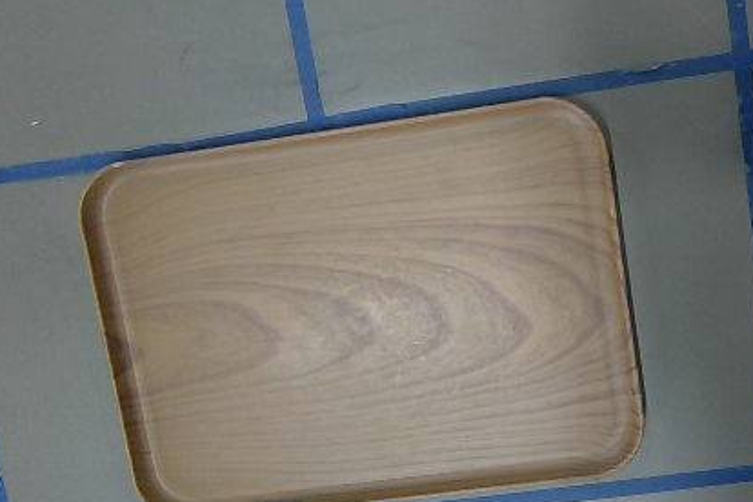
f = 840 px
Depth estimate for the tray, please. [mm] Leave out the unit.

496

What's the tray's width? [mm] Leave out the unit.

312

